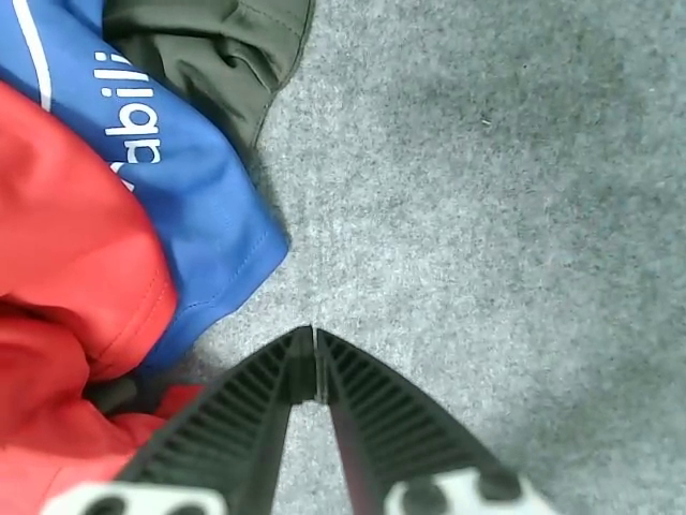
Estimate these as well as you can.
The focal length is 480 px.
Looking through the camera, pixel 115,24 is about 7.5 inches away.
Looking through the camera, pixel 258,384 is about 4.0 inches away.
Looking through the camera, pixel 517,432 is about 9.7 inches away.
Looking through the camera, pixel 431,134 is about 8.4 inches away.
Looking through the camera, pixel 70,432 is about 7.0 inches away.
